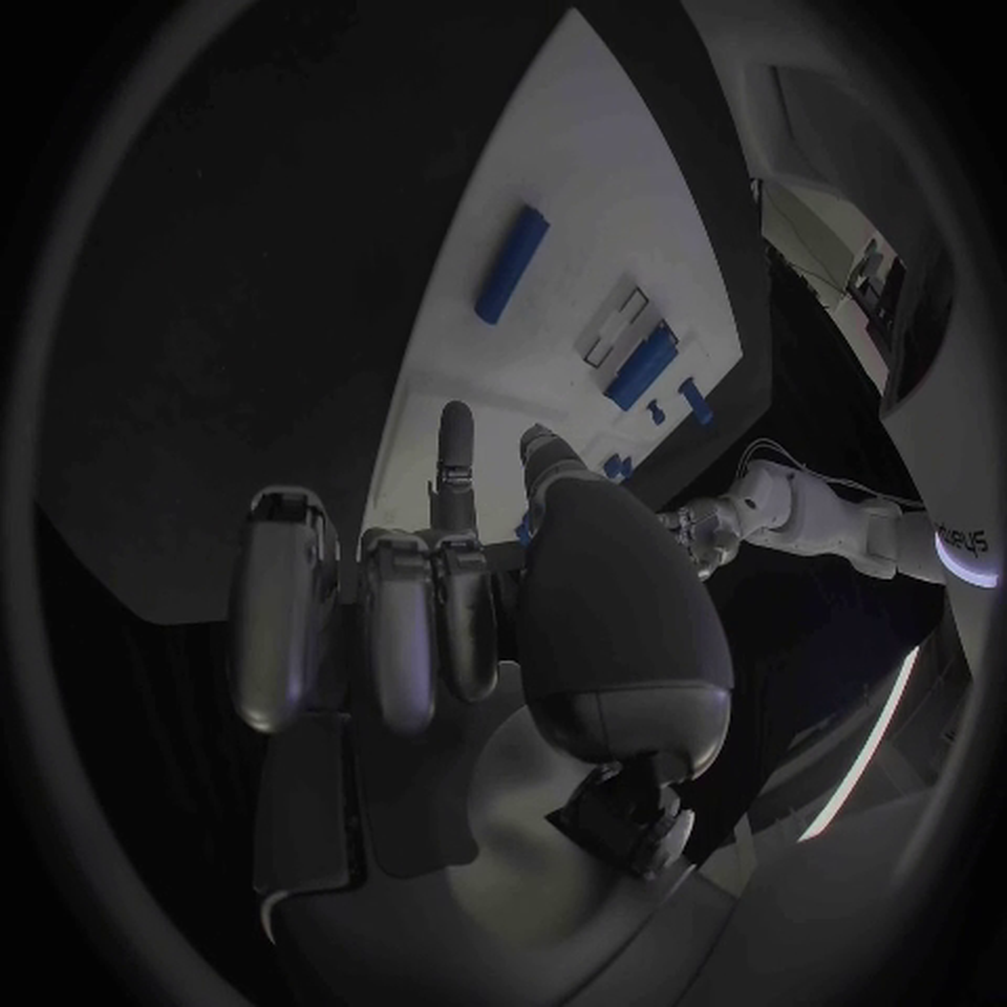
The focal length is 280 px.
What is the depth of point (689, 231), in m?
0.14
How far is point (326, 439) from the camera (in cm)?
17.2
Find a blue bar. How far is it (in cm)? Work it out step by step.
Position in the image: (525, 236)
Opposite edges: (481, 317), (538, 214)
Size in pixels = √((538 - 481)² + (317 - 214)²) = 118 px
Real size ≈ 5.0 cm
Depth = focal length · real size / size in pixels = 280 · 5.0 / 118 = 11.9 cm
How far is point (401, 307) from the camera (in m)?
0.13
